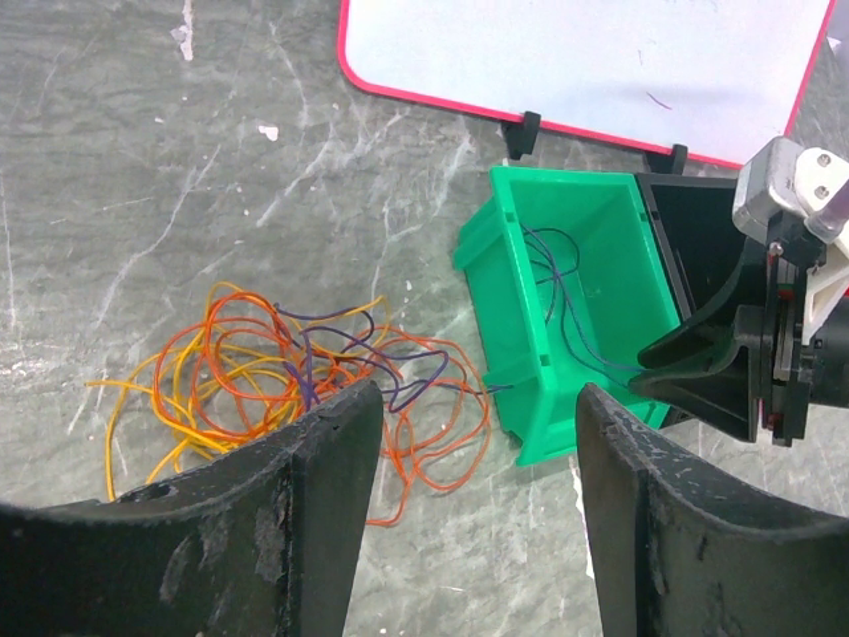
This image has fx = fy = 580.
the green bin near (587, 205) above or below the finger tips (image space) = above
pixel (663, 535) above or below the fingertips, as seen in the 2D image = below
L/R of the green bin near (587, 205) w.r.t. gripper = right
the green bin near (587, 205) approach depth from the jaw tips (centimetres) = 25.0
